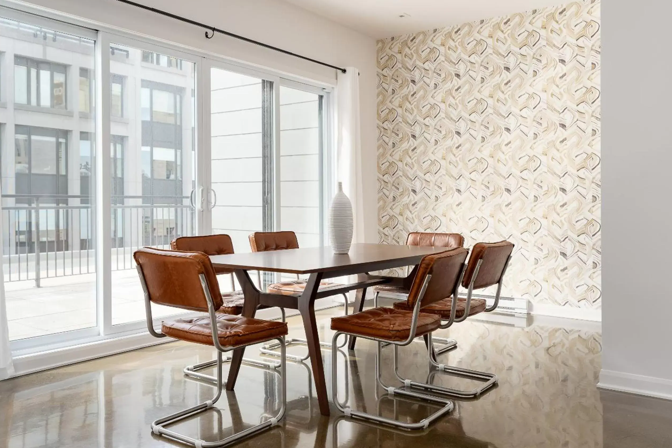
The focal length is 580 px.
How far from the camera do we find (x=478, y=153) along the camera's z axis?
6.19 meters

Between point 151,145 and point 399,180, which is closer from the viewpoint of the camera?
point 151,145

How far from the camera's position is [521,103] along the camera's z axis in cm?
590

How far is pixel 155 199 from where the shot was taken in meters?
4.62

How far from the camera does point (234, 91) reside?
5287 millimetres

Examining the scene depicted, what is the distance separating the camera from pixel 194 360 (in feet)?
12.8

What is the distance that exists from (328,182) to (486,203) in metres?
1.74

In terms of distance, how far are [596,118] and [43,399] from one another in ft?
16.5

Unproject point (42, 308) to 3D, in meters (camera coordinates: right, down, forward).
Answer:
(-2.00, 0.58, 3.94)

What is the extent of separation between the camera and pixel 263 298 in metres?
3.13

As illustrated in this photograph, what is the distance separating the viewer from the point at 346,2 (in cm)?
563

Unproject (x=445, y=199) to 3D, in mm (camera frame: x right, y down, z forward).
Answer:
(1213, -269, 6453)

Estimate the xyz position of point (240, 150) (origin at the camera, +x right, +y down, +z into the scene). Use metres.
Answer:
(-0.88, -0.68, 5.34)

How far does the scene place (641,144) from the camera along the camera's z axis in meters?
3.27

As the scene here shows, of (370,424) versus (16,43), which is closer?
(370,424)

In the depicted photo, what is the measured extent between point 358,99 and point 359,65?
514mm

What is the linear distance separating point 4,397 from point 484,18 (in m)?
5.45

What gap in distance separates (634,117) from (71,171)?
3638 millimetres

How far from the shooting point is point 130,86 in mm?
4428

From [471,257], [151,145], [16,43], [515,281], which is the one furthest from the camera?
[515,281]

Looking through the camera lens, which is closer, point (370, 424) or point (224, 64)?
point (370, 424)

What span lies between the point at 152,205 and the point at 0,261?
52.1 inches

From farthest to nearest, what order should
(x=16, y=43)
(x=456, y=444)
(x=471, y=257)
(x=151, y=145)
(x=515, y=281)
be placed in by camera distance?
1. (x=515, y=281)
2. (x=151, y=145)
3. (x=16, y=43)
4. (x=471, y=257)
5. (x=456, y=444)
